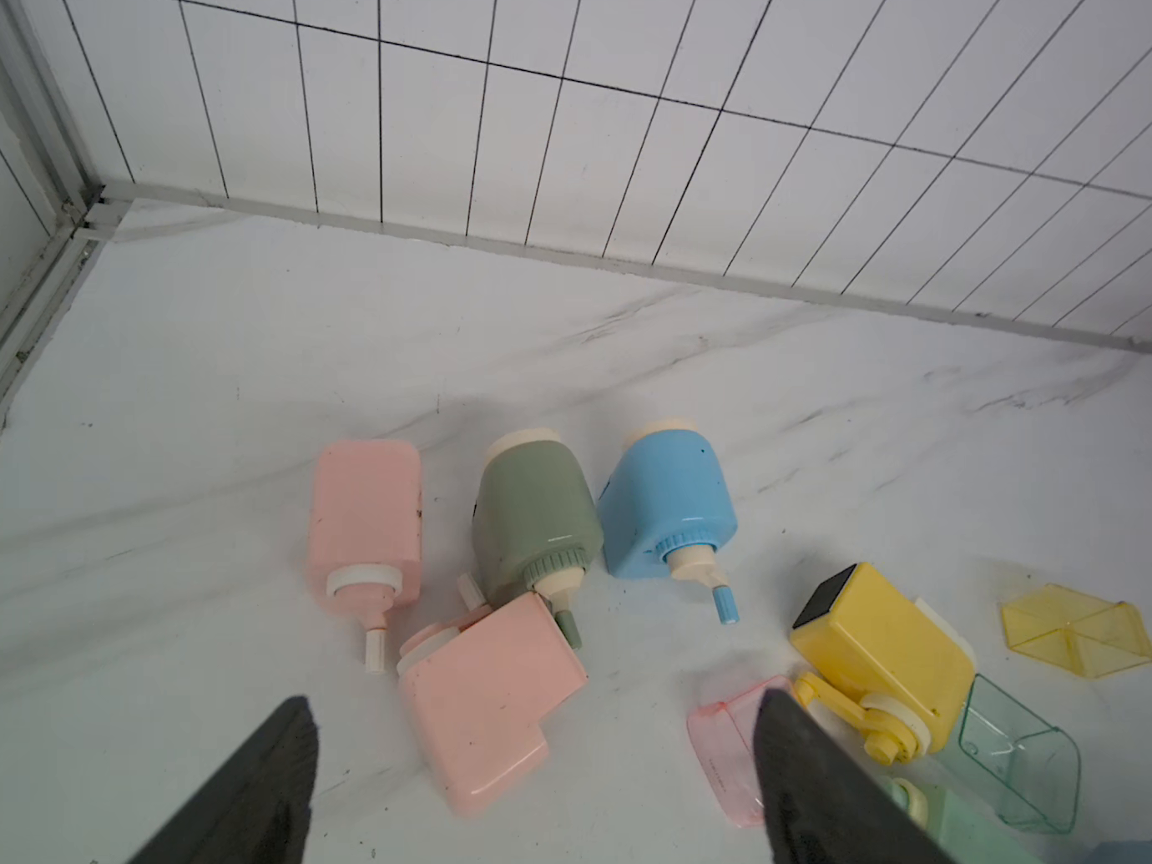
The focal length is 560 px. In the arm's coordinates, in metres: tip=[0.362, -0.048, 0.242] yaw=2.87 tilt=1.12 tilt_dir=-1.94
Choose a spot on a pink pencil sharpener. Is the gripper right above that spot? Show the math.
Pink pencil sharpener: at (364, 543)
Spot straight below the gripper: (417, 801)
Offset right in the picture ~ -0.039 m
Offset up in the picture ~ 0.087 m
Picture right, in the arm's axes = (cos(yaw), sin(yaw)) = (cos(2.87), sin(2.87)) = (-0.963, 0.268)
Picture up, in the arm's axes = (-sin(yaw), cos(yaw)) = (-0.268, -0.963)
Move = offset right * picture right + offset up * picture up = -0.039 * (-0.963, 0.268) + 0.087 * (-0.268, -0.963) = (0.014, -0.094) m
Target = tip + move = (0.362, -0.048) + (0.014, -0.094) = (0.376, -0.142) m
Length of the move = sqrt(0.014**2 + (-0.094)**2) = 0.095 m
Lined up (within 0.02 m)? 0.095 >= 0.02, so no
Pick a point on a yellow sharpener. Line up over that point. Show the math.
Yellow sharpener: at (893, 660)
Spot straight below the gripper: (417, 801)
Offset right in the picture ~ 0.249 m
Offset up in the picture ~ 0.060 m
Picture right, in the arm's axes = (cos(yaw), sin(yaw)) = (cos(2.87), sin(2.87)) = (-0.963, 0.268)
Picture up, in the arm's axes = (-sin(yaw), cos(yaw)) = (-0.268, -0.963)
Move = offset right * picture right + offset up * picture up = 0.249 * (-0.963, 0.268) + 0.060 * (-0.268, -0.963) = (-0.256, 0.009) m
Target = tip + move = (0.362, -0.048) + (-0.256, 0.009) = (0.106, -0.039) m
Length of the move = sqrt((-0.256)**2 + 0.009**2) = 0.256 m
Already lined up (within 0.02 m)? 0.256 >= 0.02, so no
